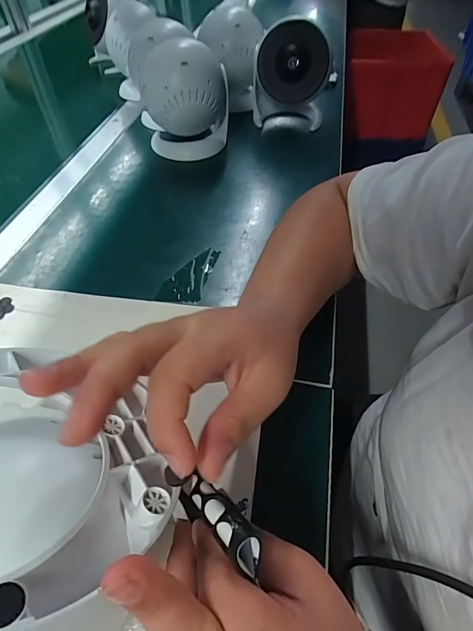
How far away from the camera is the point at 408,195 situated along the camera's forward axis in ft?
0.89

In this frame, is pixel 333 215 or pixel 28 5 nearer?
pixel 333 215

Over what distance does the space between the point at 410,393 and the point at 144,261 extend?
0.28 m

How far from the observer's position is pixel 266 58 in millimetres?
600

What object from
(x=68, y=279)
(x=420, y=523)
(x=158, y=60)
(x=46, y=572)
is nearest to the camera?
(x=46, y=572)

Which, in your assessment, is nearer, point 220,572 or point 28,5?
point 220,572

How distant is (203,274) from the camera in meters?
0.40

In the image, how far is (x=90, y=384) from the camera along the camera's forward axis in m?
0.14

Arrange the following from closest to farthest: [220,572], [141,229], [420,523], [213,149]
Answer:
[220,572], [420,523], [141,229], [213,149]

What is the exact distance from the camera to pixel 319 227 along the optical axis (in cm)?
29.7

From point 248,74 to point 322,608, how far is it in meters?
0.73

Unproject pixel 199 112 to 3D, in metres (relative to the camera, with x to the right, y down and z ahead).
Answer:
(-0.049, -0.268, 0.500)

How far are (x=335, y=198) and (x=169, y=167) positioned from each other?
0.32 m

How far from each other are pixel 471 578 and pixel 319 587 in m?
0.09

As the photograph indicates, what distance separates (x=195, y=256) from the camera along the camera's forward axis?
1.361 ft

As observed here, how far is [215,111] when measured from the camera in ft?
1.70

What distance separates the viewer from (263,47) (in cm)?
58.3

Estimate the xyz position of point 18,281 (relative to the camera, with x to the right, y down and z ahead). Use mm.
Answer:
(-226, -35, 392)

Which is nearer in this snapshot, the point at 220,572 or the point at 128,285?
the point at 220,572

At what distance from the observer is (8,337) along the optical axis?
0.34 metres

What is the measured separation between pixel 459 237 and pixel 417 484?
0.521ft

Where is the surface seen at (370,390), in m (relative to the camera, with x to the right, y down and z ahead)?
(0.314, 0.176, 0.886)

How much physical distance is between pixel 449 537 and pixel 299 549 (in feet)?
0.33
